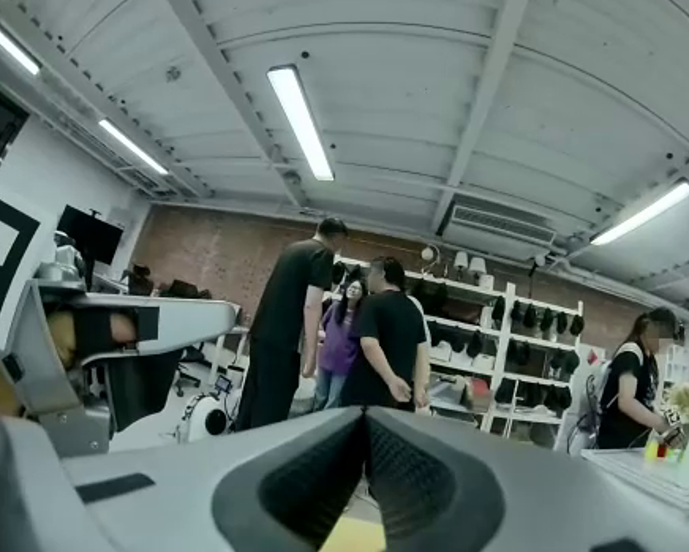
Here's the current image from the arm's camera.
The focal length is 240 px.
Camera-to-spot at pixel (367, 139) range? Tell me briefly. Maybe 2.2 m.
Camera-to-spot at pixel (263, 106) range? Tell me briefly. Maybe 2.1 m.
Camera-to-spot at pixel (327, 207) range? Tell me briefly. Maybe 3.7 m.
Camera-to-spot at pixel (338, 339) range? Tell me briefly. Maybe 2.1 m.
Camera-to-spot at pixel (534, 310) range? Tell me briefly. Maybe 2.1 m.
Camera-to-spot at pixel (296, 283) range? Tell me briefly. Maybe 1.3 m.
